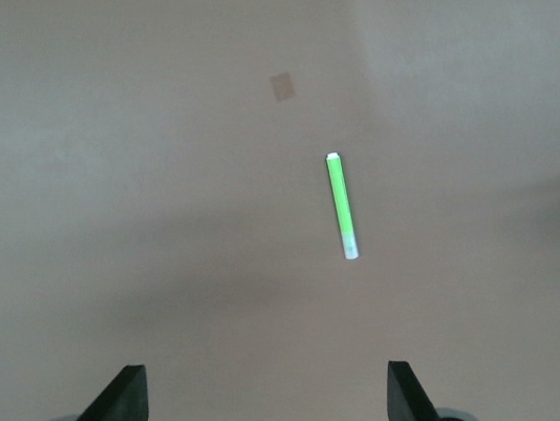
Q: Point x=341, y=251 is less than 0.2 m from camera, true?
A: no
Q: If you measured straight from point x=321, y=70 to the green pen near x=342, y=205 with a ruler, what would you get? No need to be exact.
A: 0.16 m
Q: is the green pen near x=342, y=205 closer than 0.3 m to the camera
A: no
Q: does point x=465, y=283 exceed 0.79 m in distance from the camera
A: no
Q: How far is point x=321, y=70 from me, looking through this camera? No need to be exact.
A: 0.47 m
